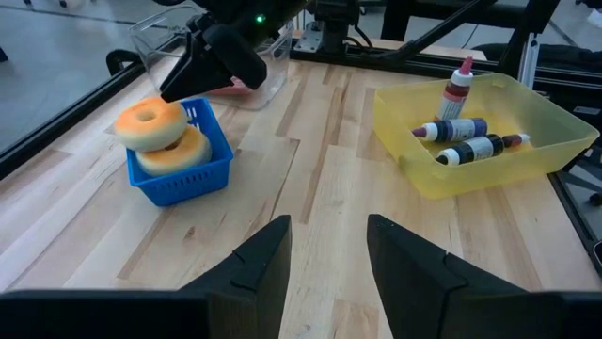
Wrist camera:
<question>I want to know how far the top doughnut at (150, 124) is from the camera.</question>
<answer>It's about 34.4 centimeters away.</answer>
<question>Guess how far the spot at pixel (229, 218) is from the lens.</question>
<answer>Close to 36.1 centimeters.</answer>
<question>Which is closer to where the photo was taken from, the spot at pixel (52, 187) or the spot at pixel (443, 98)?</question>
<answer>Going with the spot at pixel (52, 187).</answer>
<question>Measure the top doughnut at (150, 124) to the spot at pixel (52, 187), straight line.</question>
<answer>It comes to 17.2 centimeters.</answer>
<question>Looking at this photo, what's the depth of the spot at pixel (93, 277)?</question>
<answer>Around 30.3 centimeters.</answer>
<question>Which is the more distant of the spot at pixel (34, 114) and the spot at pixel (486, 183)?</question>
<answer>I'd go with the spot at pixel (34, 114).</answer>
